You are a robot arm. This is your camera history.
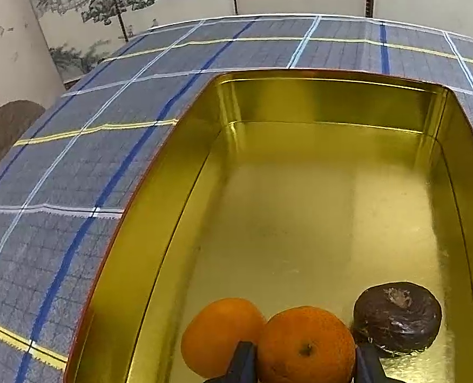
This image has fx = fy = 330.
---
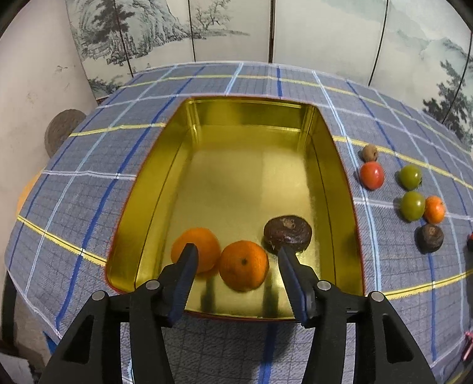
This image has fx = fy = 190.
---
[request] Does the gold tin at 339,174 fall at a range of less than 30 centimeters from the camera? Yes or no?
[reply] Yes
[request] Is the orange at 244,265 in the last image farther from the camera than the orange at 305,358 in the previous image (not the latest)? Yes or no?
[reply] Yes
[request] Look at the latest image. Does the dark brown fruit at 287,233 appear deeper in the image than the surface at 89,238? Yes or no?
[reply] No
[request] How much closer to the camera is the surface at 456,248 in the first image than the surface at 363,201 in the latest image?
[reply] 2.8 centimeters
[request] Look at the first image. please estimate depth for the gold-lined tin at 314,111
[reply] About 25.0 centimeters
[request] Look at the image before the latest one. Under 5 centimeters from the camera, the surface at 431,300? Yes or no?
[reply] No
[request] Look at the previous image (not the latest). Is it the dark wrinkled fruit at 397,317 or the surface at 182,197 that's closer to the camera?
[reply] The dark wrinkled fruit at 397,317
